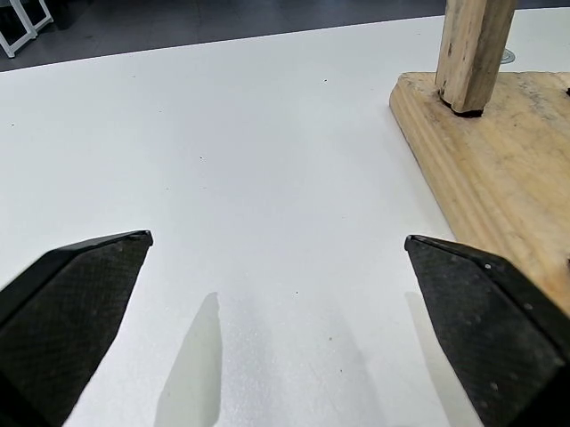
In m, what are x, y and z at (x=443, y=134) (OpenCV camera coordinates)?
(0.092, -0.055, 0.158)

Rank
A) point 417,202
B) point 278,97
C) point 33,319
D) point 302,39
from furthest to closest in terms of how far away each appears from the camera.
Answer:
point 302,39, point 278,97, point 417,202, point 33,319

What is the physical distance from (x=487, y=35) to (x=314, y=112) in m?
0.110

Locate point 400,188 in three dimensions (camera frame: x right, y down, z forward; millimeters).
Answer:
(67, -24, 158)

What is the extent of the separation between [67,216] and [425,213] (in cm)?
19.9

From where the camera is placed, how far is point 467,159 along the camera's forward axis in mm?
144

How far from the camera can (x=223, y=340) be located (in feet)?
0.358

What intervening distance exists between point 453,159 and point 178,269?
15.3 centimetres

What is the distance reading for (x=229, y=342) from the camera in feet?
0.356

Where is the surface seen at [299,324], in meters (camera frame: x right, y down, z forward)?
(0.006, 0.040, 0.112)

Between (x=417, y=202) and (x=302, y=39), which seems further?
(x=302, y=39)

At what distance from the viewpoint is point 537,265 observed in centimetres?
10.6

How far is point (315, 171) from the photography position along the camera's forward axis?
0.168m

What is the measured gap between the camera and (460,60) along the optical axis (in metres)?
0.159

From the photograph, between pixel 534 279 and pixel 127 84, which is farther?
pixel 127 84

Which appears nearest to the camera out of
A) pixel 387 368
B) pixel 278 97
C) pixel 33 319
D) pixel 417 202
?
pixel 33 319

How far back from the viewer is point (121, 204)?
156 millimetres

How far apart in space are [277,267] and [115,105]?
205 mm

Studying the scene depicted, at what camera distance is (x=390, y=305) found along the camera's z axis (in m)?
0.115

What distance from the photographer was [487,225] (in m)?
0.123

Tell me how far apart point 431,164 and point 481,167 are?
2.6cm

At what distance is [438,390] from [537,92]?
217 mm

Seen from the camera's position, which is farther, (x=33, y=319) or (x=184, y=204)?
(x=184, y=204)
